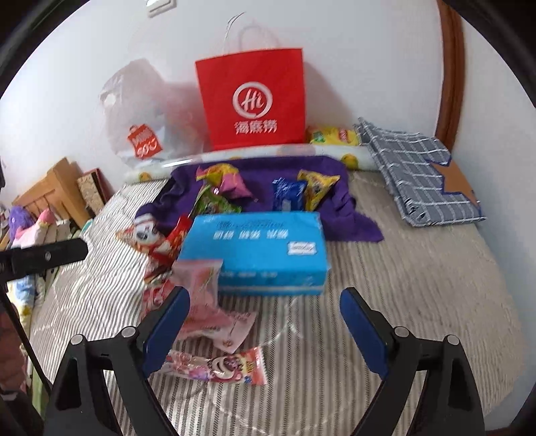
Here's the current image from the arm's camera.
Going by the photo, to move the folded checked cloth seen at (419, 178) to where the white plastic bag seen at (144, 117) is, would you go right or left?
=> Left.
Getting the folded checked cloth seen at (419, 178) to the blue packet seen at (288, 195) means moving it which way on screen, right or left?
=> Left.
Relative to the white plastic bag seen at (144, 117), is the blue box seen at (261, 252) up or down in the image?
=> Down.
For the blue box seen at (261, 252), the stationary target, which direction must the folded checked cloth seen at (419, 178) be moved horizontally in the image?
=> Left.
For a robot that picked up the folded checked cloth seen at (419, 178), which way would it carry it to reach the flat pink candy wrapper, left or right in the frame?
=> Left.
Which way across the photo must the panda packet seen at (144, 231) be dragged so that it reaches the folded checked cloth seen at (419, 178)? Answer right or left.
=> Right.
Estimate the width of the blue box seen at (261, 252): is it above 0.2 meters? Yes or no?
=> No.
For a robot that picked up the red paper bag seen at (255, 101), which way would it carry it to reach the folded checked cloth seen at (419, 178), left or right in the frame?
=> Right.
